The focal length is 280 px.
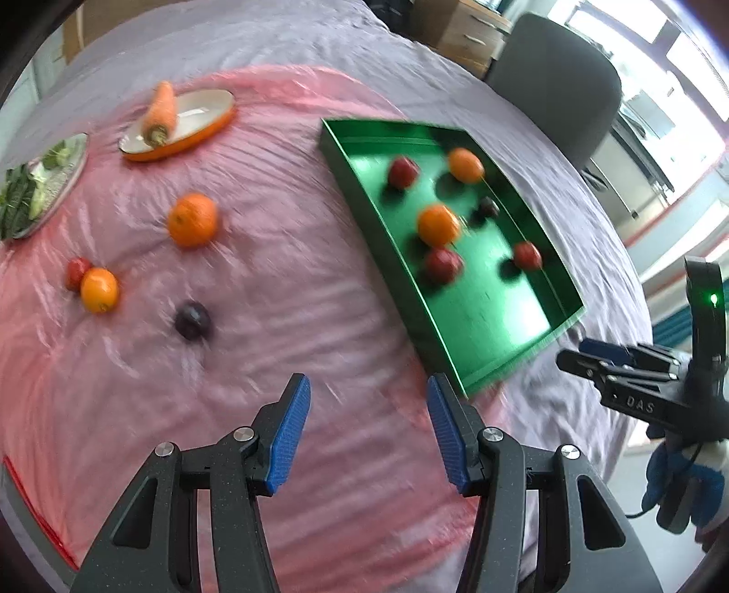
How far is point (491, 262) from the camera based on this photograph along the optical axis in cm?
27.4

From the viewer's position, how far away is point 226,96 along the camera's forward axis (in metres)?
0.270

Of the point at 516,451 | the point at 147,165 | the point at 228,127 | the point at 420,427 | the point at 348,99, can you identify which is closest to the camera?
the point at 516,451

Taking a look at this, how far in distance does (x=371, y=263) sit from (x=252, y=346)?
0.380 ft

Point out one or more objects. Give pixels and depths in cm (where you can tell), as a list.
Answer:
- grey chair (553, 82)
- orange-rimmed dish (182, 125): 25.1 cm
- carrot (161, 111)
- small red fruit (77, 272)
- dark plum (192, 320): 16.9 cm

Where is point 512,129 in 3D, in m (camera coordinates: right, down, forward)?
(0.311, -0.378, 0.445)

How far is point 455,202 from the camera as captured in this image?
0.295 m

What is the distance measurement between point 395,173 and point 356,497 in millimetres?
280

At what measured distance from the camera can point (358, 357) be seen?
198mm

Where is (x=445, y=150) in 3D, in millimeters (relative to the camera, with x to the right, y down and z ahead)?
(112, -222, 338)

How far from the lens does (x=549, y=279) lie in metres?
0.293

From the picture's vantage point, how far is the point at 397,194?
0.894 feet

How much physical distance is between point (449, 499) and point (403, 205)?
0.884 feet

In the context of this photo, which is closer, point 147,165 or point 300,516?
point 300,516

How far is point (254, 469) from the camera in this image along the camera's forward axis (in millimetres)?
64

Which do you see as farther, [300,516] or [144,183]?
[144,183]

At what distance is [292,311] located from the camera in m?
0.198

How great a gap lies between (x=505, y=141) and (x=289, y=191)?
421 millimetres
